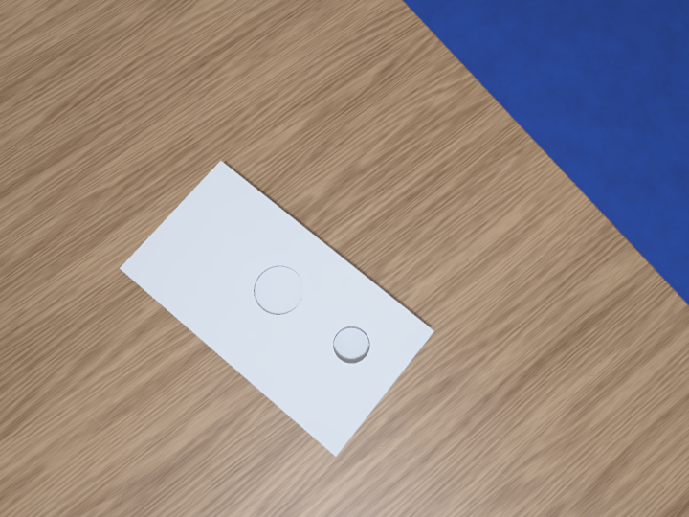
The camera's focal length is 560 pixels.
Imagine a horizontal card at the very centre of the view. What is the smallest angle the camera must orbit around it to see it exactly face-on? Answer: 14°
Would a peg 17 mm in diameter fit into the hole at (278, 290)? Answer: Yes
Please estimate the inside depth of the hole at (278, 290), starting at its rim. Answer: 3 mm
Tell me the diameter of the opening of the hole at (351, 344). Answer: 23 mm
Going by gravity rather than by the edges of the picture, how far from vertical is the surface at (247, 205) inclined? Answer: 90°
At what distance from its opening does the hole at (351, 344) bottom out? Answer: 10 mm
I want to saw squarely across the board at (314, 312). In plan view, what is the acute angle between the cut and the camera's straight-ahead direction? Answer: 39°
